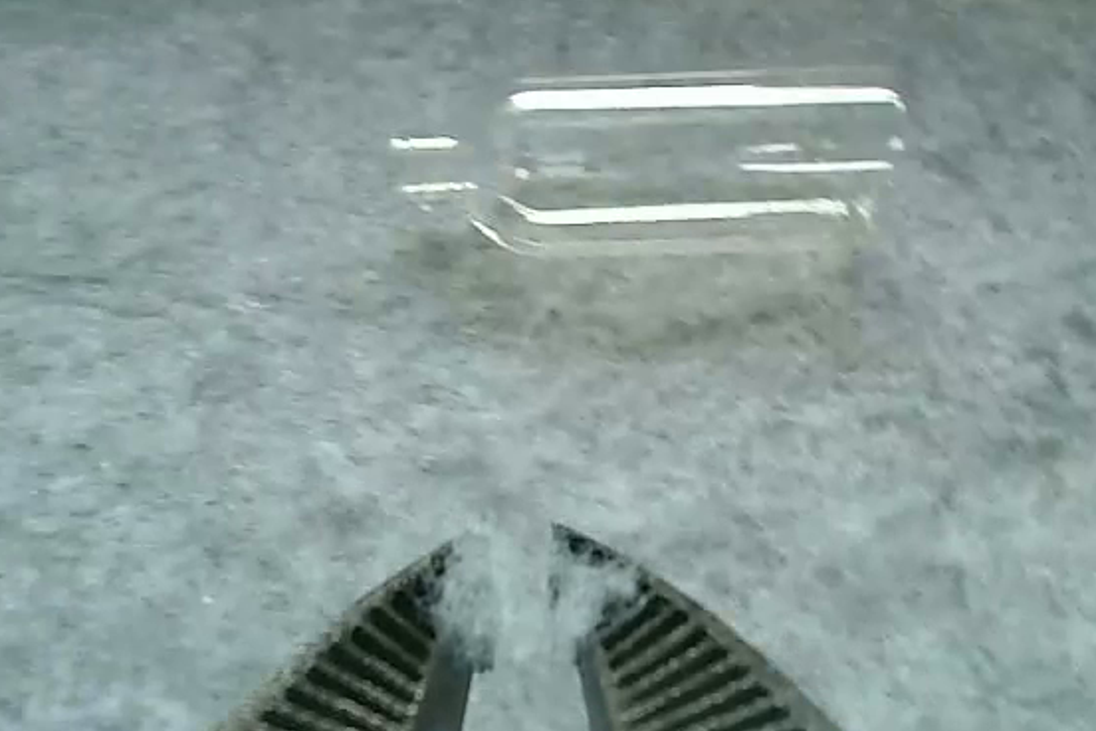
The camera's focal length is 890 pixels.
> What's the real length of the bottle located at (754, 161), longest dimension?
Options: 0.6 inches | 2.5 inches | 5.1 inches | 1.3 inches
5.1 inches
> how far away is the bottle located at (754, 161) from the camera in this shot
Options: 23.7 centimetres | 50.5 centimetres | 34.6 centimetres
23.7 centimetres
